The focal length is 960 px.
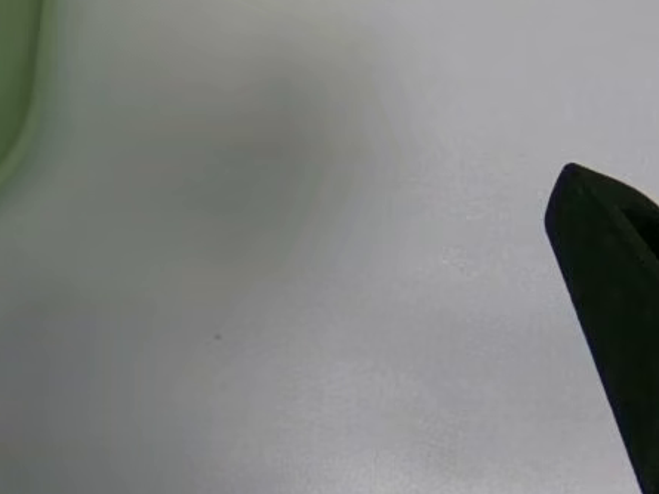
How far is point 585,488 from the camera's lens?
24.2cm

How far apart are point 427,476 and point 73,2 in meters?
0.142

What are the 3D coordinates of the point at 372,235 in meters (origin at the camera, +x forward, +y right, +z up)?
(0.236, 0.009, 0.003)

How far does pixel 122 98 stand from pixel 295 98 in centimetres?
4.1

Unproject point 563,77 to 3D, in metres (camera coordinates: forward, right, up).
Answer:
(0.239, 0.051, 0.039)

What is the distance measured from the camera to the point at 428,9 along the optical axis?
0.773 feet

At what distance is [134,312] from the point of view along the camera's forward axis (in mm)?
230

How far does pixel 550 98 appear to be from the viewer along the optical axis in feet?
0.783

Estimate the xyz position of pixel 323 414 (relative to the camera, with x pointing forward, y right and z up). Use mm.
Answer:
(236, -3, -40)

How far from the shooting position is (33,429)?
229mm

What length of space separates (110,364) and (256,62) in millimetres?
81

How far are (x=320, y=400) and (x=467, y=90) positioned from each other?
0.080 meters

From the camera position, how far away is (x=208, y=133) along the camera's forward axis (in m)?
0.231

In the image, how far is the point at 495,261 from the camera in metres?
0.238

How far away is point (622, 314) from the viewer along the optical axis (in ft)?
0.363

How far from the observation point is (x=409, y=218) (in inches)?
9.30

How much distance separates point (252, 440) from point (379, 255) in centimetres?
5.4

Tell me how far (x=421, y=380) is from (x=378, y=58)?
0.077m
